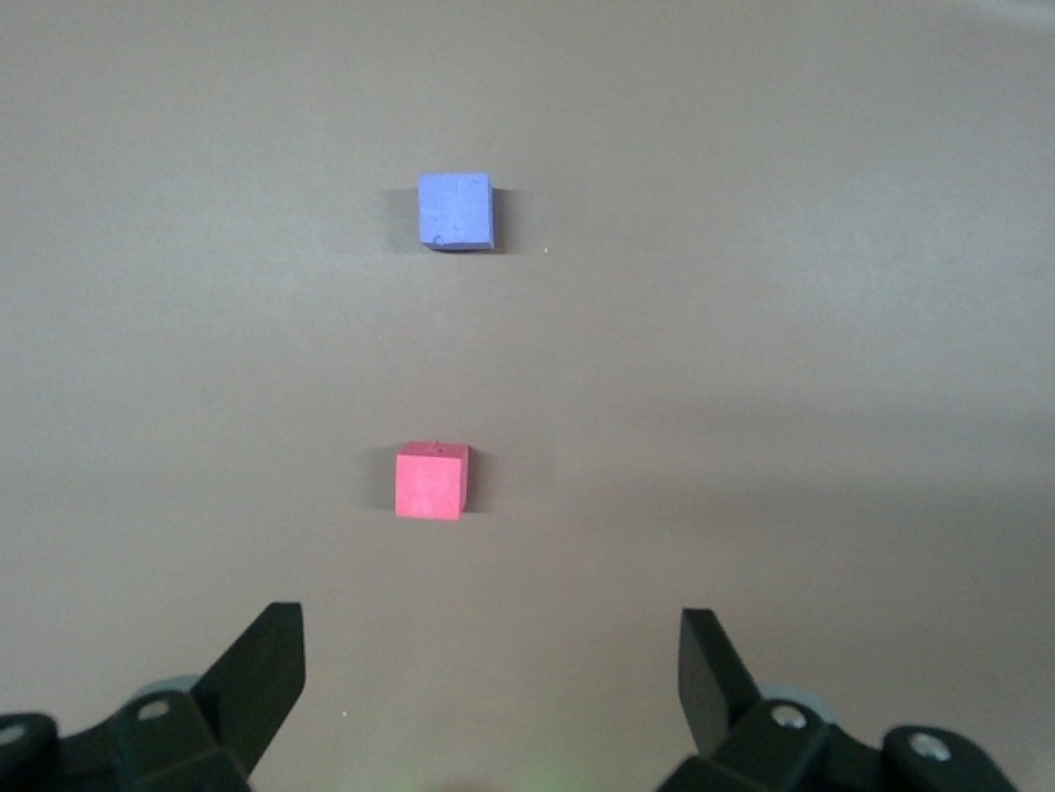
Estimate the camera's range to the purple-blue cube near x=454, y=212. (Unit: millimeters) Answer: about 556 mm
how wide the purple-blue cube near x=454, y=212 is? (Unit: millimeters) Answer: about 63 mm
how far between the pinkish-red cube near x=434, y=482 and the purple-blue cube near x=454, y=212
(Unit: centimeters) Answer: about 24.3 cm
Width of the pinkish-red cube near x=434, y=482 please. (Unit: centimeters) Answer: about 6.9 cm
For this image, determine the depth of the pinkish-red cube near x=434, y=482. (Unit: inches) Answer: about 23.3 in
